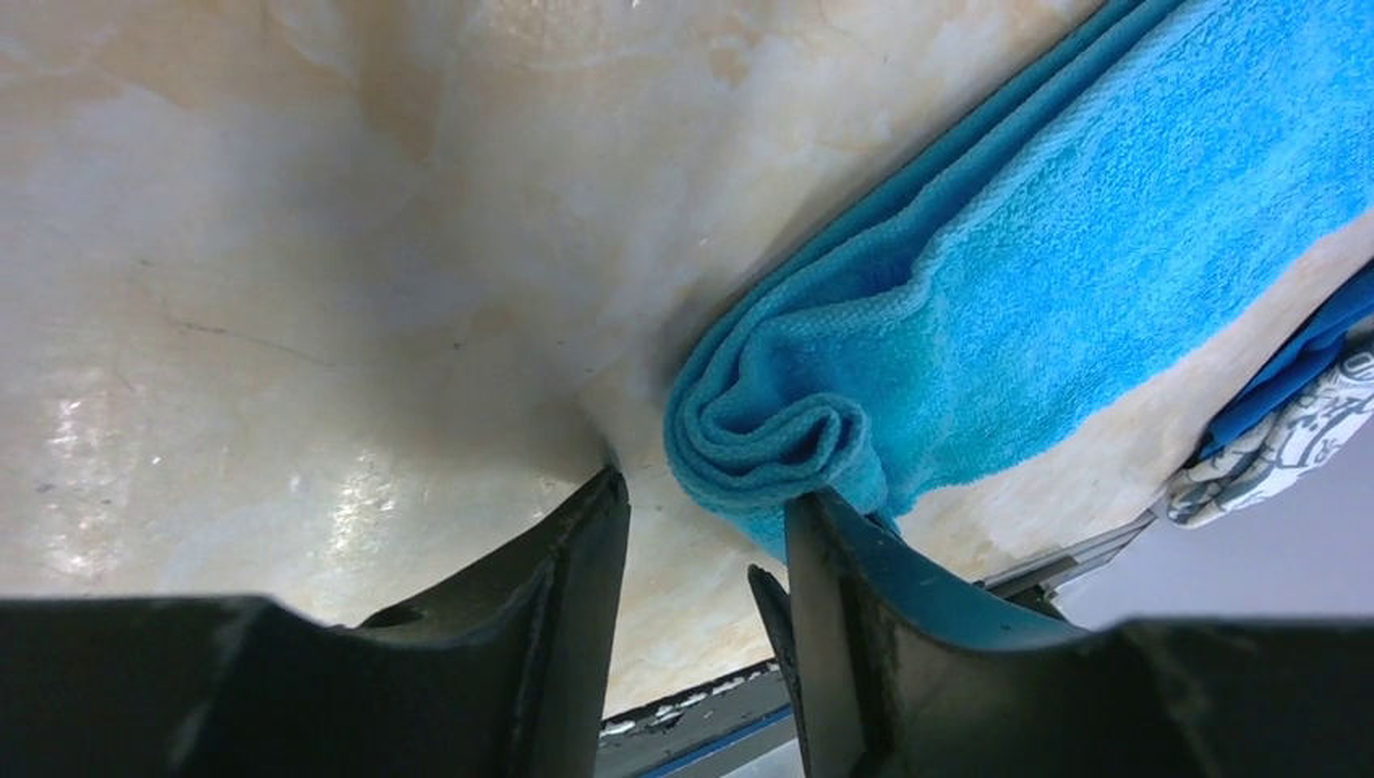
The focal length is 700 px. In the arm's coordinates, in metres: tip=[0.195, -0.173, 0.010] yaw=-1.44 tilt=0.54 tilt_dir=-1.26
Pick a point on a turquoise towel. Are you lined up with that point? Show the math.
Turquoise towel: at (1089, 226)
Spot straight below the gripper: (698, 479)
Offset right in the image ~ 0.092 m
Offset up in the image ~ 0.039 m
Image right, in the arm's axes = (cos(yaw), sin(yaw)) = (cos(-1.44), sin(-1.44)) = (0.130, -0.991)
Image up, in the arm's axes = (-sin(yaw), cos(yaw)) = (0.991, 0.130)
Move = offset right * image right + offset up * image up = 0.092 * (0.130, -0.991) + 0.039 * (0.991, 0.130) = (0.051, -0.086) m
Target = tip + move = (0.195, -0.173) + (0.051, -0.086) = (0.246, -0.259) m
Length of the move = sqrt(0.051**2 + (-0.086)**2) = 0.100 m
Lined up (within 0.02 m)? 0.100 >= 0.02, so no
